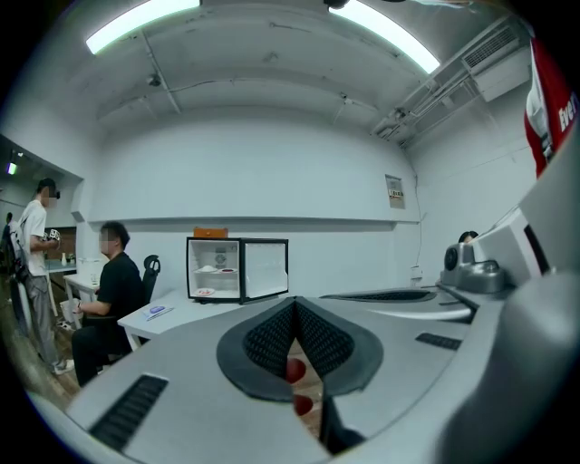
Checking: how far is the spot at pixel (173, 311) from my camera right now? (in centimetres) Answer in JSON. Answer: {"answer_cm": 66.4}
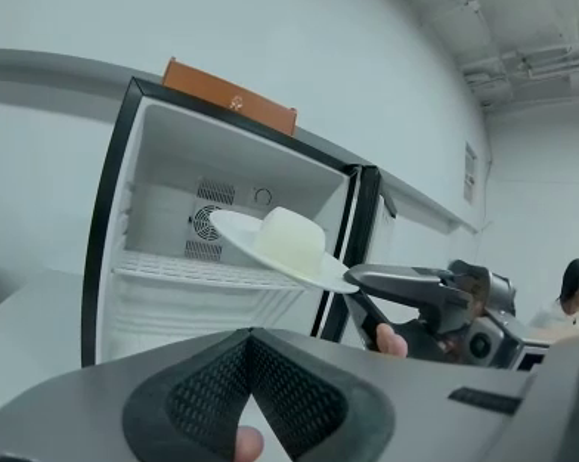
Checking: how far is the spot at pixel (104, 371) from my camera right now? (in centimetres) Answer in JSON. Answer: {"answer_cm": 5.7}
